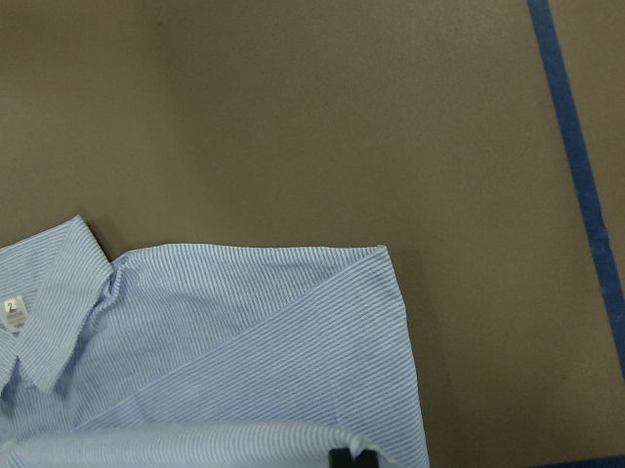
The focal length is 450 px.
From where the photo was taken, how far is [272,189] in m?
0.279

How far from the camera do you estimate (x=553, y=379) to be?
0.814ft

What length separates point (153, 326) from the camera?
30.3 centimetres

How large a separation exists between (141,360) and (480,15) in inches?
11.75

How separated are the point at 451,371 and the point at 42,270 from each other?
11.10 inches

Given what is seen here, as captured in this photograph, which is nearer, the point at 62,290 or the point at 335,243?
the point at 335,243

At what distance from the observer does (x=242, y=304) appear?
28.5 cm

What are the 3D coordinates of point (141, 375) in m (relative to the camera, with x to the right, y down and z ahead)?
(-0.117, 0.097, 0.306)

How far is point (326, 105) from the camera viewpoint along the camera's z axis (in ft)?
0.881

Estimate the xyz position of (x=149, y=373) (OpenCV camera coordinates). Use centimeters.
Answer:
(-11.0, 9.5, 30.4)

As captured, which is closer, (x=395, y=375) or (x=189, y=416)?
(x=395, y=375)

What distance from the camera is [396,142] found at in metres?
0.260

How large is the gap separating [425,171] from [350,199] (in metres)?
0.046

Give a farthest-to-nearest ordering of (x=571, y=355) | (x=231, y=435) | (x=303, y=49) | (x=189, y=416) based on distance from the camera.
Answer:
(x=189, y=416)
(x=303, y=49)
(x=571, y=355)
(x=231, y=435)

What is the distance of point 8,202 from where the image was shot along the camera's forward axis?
1.062 feet

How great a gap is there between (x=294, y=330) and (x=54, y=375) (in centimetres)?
17.1

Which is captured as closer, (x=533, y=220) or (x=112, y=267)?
(x=533, y=220)

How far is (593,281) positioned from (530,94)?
0.348 ft

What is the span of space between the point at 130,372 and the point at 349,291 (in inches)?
6.43

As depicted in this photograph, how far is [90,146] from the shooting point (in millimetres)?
307

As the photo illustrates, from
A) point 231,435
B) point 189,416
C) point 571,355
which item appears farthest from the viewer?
point 189,416

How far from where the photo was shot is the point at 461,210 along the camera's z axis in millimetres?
255

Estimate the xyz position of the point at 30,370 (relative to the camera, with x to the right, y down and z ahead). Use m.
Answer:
(-0.197, 0.097, 0.313)
